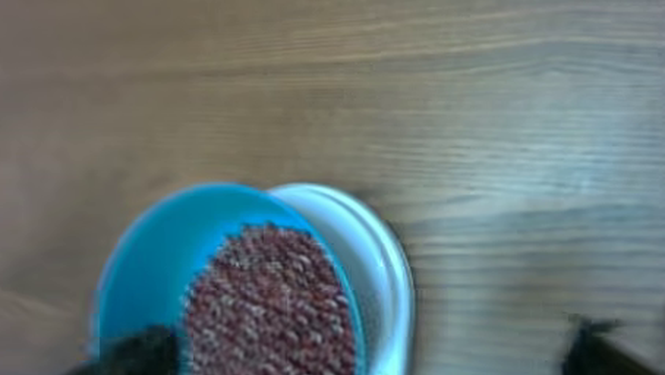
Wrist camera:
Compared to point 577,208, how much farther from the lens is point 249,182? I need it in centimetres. 10.2 centimeters
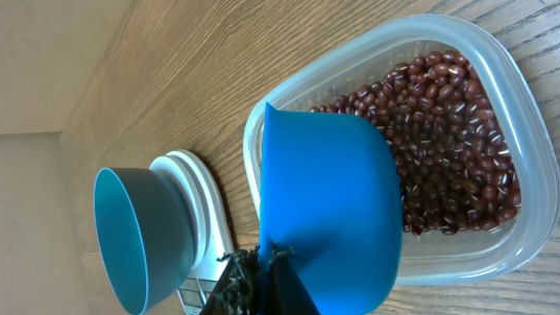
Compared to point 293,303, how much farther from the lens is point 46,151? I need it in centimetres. 96.9 centimeters
